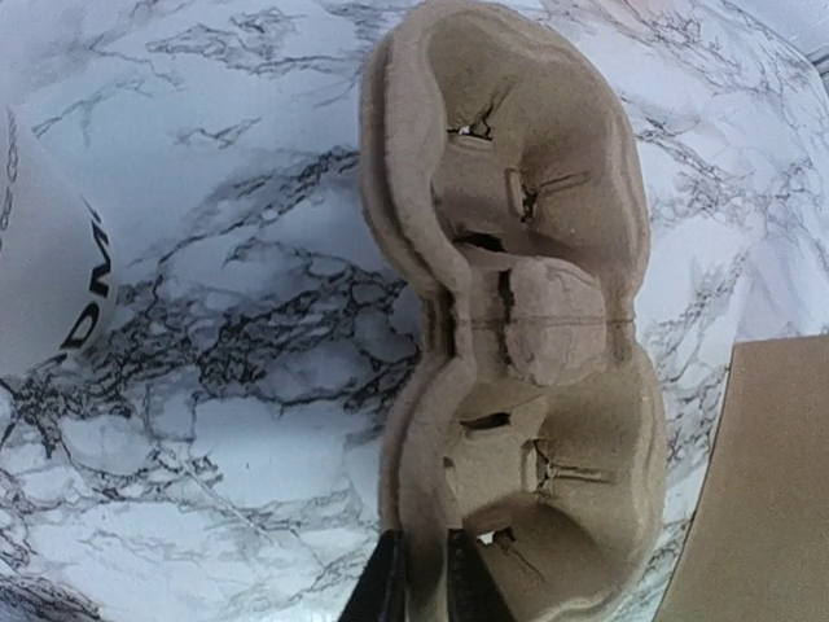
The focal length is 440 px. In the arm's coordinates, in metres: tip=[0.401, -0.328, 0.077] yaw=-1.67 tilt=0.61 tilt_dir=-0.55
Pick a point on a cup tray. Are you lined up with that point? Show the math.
Cup tray: at (543, 325)
Spot straight below the gripper: (426, 547)
Error right in the image: about 0.033 m
Error up in the image: about 0.053 m
Image right, in the arm's axes = (cos(yaw), sin(yaw)) = (cos(-1.67), sin(-1.67)) = (-0.099, -0.995)
Image up, in the arm's axes = (-sin(yaw), cos(yaw)) = (0.995, -0.099)
Move = error right * image right + error up * image up = 0.033 * (-0.099, -0.995) + 0.053 * (0.995, -0.099) = (0.049, -0.038) m
Target = tip + move = (0.401, -0.328) + (0.049, -0.038) = (0.450, -0.366) m
Length of the move = sqrt(0.049^2 + (-0.038)^2) = 0.062 m
Lined up (within 0.02 m)? 0.062 >= 0.02, so no
